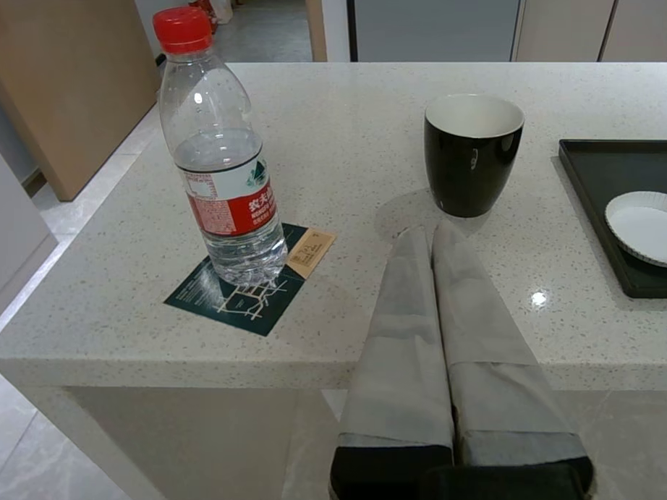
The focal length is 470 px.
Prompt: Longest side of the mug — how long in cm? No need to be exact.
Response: 12 centimeters or so.

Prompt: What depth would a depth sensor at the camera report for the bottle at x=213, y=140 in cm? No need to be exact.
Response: The bottle at x=213, y=140 sits about 31 centimeters away.

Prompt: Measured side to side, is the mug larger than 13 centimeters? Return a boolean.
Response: False

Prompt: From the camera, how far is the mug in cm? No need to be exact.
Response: 47 centimeters.

